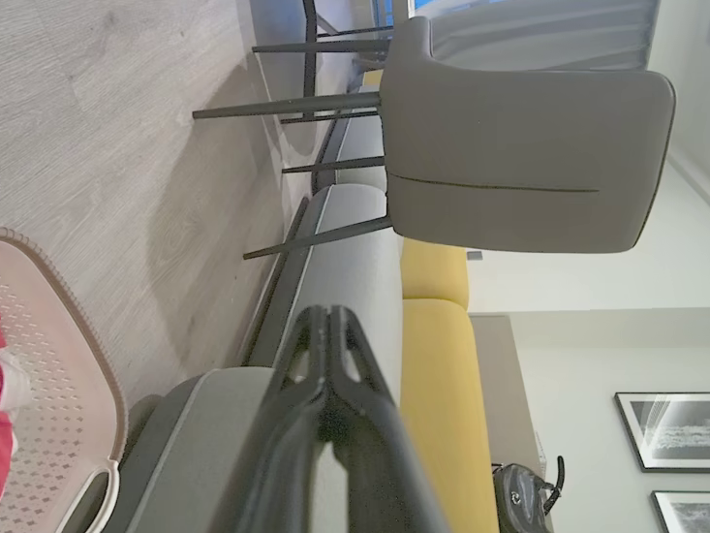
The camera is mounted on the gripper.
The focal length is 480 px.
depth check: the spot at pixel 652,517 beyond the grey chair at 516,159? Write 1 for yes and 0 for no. 1
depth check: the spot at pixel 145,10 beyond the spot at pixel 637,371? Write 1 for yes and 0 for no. 0
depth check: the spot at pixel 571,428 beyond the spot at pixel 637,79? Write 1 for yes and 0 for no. 1
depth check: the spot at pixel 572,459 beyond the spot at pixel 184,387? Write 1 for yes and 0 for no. 1
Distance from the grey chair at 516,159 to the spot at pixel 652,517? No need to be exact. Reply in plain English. From the spot at pixel 652,517 to the grey chair at 516,159 it is 196 cm.
